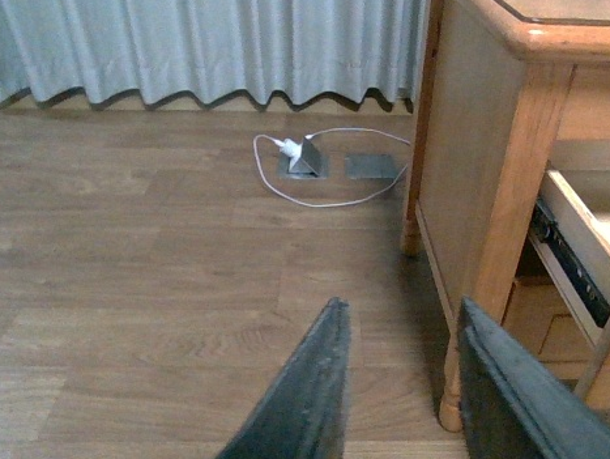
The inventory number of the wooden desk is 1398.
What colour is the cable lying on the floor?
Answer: White
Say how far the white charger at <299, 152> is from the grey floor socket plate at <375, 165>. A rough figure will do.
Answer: 18 cm
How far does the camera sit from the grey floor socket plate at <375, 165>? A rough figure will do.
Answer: 125 cm.
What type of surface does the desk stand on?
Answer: The desk stands on a floor with a brown wood-plank appearance.
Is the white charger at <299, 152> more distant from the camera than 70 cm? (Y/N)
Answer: Y
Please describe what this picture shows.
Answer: The picture shows a room with a wooden desk on the right, an open drawer, a white plug and cable at a floor socket, and a curtain at the back, with dark gripper fingers in the foreground.
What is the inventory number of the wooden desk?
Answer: 1398
